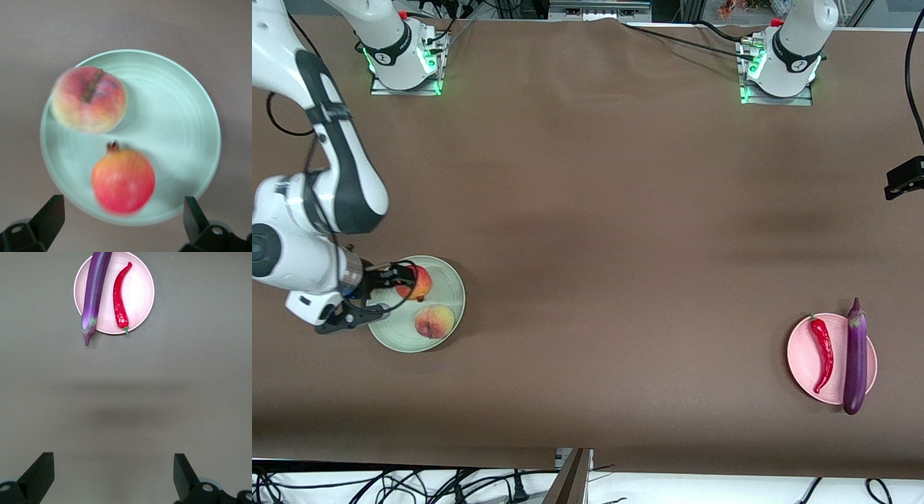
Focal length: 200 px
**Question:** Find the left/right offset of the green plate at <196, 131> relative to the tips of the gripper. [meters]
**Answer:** It's 0.086 metres right.

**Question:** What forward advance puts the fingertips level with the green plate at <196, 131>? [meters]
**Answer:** Roughly 0.103 metres.

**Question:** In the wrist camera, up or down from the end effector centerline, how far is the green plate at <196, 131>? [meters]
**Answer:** Jog 0.042 metres up.

